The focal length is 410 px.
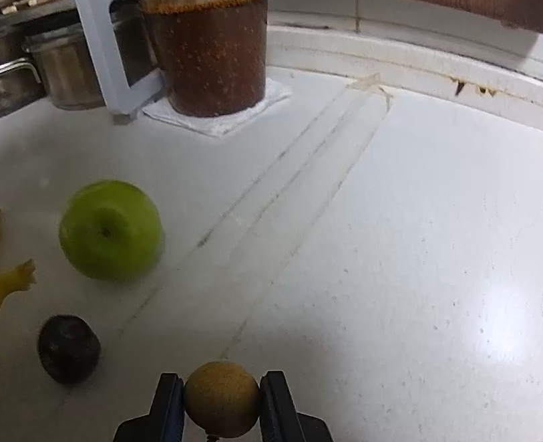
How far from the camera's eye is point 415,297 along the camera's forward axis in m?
0.19

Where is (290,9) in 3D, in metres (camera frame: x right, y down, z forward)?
(0.026, -0.224, 0.396)

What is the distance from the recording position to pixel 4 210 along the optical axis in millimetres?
262

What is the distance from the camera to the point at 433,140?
0.988ft

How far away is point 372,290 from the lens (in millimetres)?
193

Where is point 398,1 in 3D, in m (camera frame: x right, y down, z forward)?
(0.124, -0.209, 0.337)

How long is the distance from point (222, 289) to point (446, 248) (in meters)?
0.12

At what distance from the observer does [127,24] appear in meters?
0.30

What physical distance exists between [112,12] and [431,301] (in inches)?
11.93

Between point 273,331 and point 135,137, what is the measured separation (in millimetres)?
220

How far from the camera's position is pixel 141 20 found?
1.049ft

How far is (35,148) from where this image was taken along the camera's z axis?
335 millimetres

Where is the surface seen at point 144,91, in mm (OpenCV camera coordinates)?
(-110, -118, 346)

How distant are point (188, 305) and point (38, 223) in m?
0.14

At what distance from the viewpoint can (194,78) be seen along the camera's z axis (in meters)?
0.31

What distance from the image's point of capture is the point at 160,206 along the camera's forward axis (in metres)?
0.25

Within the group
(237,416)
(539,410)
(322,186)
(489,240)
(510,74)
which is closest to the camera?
(237,416)

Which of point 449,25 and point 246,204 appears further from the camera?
point 449,25

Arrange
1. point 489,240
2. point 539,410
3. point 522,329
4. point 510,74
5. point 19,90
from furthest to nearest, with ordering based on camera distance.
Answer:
point 19,90 > point 510,74 > point 489,240 > point 522,329 > point 539,410

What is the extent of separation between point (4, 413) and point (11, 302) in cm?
7.1

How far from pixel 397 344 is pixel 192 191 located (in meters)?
0.16

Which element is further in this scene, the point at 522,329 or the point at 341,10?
the point at 341,10

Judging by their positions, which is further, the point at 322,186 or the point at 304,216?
the point at 322,186
